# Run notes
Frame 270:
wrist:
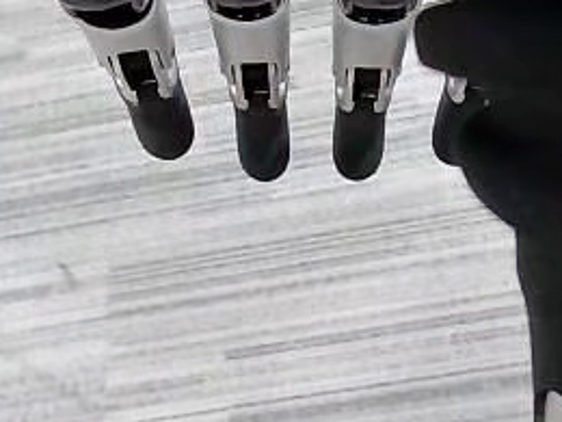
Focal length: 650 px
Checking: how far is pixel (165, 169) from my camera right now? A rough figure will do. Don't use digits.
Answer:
seventy-five centimetres
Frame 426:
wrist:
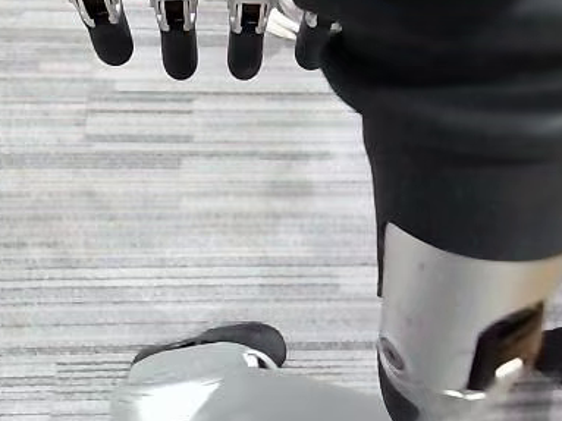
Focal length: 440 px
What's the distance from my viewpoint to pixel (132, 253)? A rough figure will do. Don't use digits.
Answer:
sixty centimetres
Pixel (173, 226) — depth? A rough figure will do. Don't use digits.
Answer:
sixty-two centimetres
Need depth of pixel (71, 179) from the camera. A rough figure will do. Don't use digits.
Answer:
sixty-three centimetres
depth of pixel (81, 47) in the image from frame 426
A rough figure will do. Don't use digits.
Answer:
seventy-three centimetres
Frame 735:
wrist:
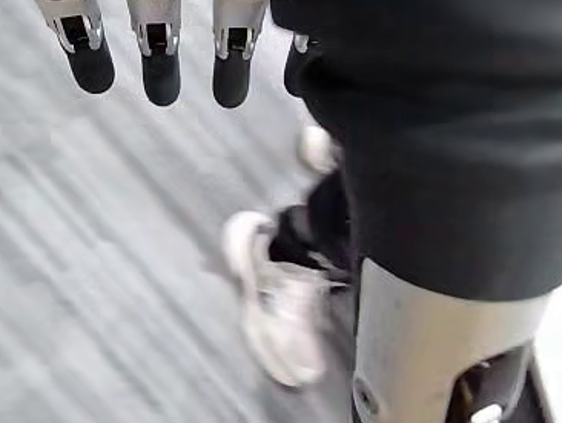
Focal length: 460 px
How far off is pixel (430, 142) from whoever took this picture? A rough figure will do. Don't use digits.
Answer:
six centimetres
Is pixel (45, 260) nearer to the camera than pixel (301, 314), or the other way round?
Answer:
pixel (45, 260)
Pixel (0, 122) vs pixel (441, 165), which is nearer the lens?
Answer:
pixel (441, 165)
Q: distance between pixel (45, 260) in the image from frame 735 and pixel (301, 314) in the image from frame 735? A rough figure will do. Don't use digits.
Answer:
thirty-eight centimetres
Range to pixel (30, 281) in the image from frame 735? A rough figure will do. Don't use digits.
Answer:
fifty-five centimetres
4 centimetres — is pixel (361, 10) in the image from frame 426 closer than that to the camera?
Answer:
no
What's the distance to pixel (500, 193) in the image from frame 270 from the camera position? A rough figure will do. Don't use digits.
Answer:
seven centimetres
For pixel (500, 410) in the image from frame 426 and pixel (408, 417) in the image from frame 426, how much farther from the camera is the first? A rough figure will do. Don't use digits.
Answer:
forty-seven centimetres
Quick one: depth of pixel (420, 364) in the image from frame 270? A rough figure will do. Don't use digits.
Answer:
fifty-six centimetres
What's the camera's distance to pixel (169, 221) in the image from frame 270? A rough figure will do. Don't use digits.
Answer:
seventy centimetres
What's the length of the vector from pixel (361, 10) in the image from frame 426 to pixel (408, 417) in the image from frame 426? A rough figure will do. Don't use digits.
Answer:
nine centimetres
